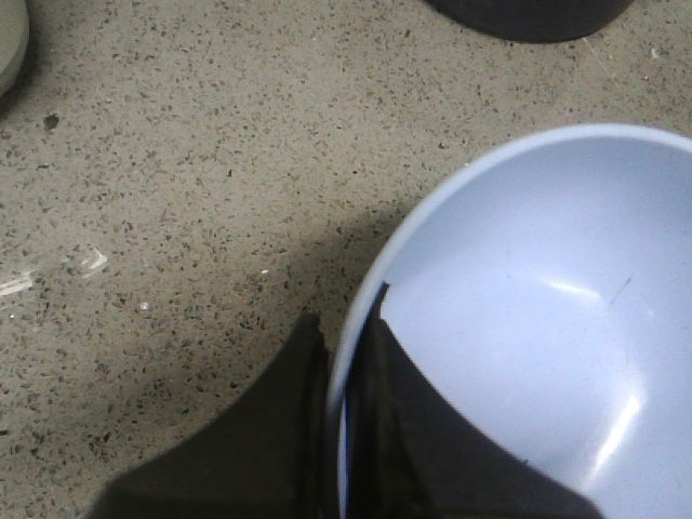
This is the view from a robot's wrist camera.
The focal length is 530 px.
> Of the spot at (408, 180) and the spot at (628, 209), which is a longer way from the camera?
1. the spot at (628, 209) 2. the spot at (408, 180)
2
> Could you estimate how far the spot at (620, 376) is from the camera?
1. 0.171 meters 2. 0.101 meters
1
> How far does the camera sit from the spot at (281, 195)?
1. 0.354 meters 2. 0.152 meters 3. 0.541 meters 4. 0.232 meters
4
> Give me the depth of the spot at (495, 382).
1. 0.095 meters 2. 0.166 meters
2
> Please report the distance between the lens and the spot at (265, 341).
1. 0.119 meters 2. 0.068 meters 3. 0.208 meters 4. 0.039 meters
3
